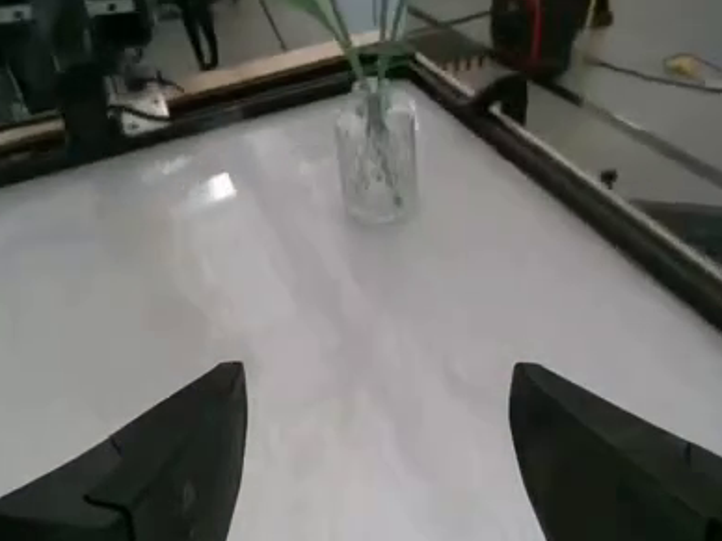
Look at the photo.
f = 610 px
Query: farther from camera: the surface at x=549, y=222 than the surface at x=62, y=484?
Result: yes
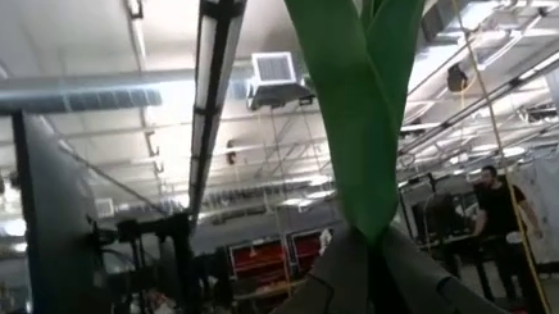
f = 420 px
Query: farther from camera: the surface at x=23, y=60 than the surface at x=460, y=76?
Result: no
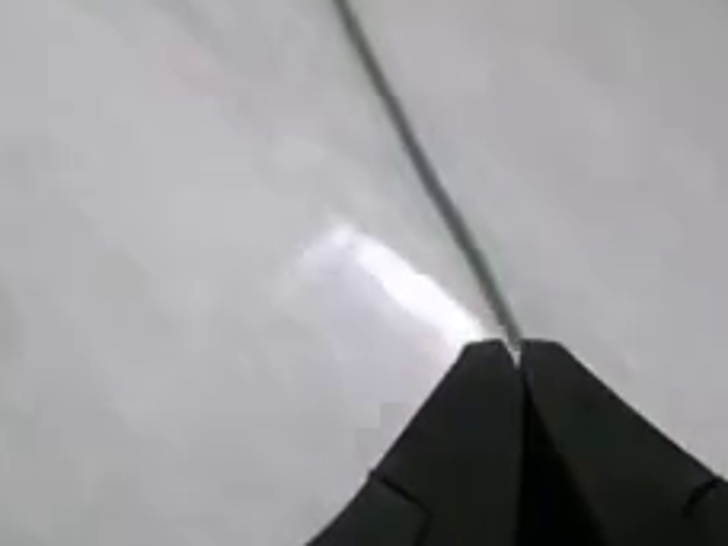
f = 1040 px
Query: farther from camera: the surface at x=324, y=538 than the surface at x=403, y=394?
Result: no
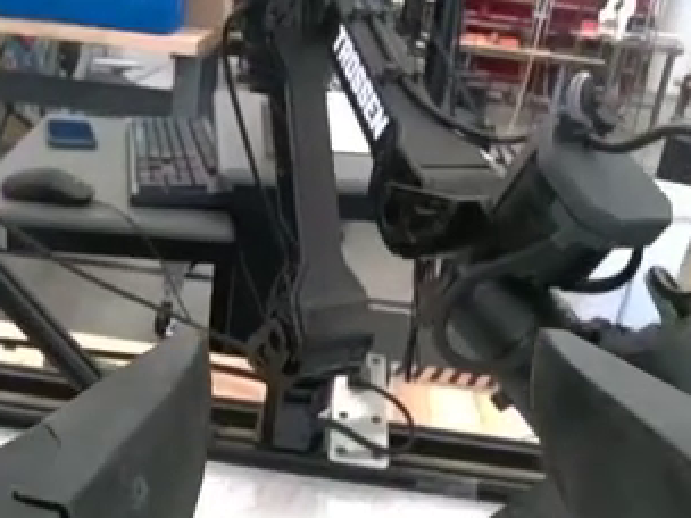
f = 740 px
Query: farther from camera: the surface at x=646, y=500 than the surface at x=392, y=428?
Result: no
